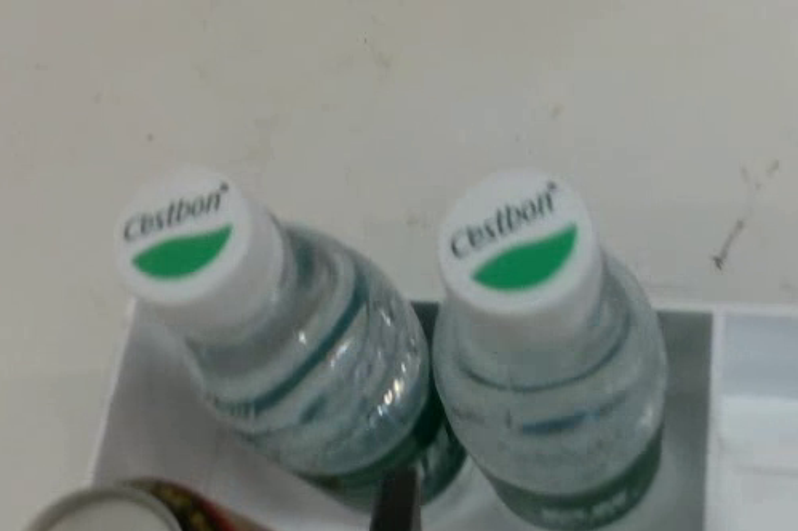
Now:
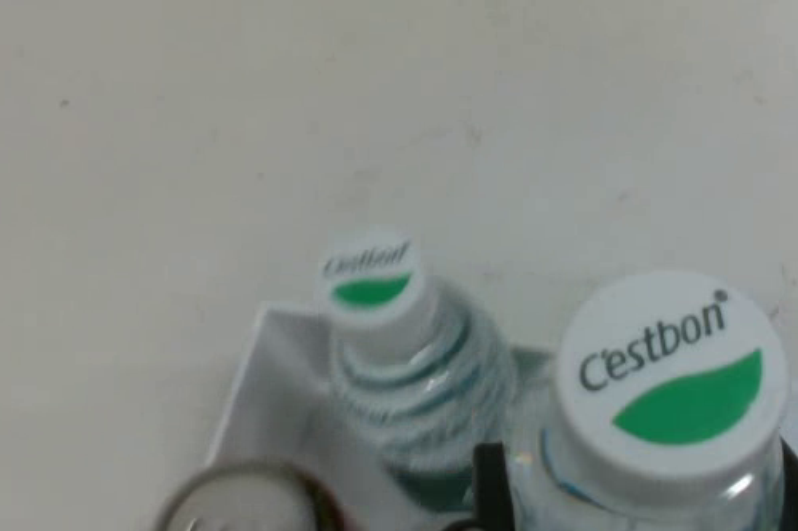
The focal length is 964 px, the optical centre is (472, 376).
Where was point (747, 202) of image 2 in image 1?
[693, 104]
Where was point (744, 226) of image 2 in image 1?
[692, 132]
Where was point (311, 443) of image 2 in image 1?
[226, 448]
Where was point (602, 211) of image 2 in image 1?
[529, 138]
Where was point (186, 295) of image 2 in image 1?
[72, 298]
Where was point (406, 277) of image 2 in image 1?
[228, 226]
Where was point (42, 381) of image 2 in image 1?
out of view
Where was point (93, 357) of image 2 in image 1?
out of view
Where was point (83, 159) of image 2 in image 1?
out of view
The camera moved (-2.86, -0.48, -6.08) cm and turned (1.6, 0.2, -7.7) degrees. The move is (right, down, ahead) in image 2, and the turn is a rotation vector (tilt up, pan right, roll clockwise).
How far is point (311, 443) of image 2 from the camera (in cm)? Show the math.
Match in image 1: (226, 448)
Lens distortion: small
With the camera's turn undone = (226, 448) rotated by (-1.6, -0.2, 7.7) degrees = (213, 441)
Parallax in x = 213 - 311 = -98 px
Pixels from centre = 213 - 472 = -259 px
Depth = (focal length × move right - pixels from centre × move ahead) / parallax = (964 × (-2.86) - (-259) × (-6.08)) / (-98) = (-2757.04 - 1574.72) / (-98) = -4331.76 / (-98) = 44.2 cm
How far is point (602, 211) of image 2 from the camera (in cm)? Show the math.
Match in image 1: (529, 138)
Lens distortion: small
With the camera's turn undone = (529, 138) rotated by (-1.6, -0.2, 7.7) degrees = (555, 176)
Parallax in x = 555 - 602 = -47 px
Pixels from centre = 555 - 472 = 83 px
Depth = (focal length × move right - pixels from centre × move ahead) / parallax = (964 × (-2.86) - 83 × (-6.08)) / (-47) = (-2757.04 - (-504.64)) / (-47) = -2252.4 / (-47) = 47.9 cm
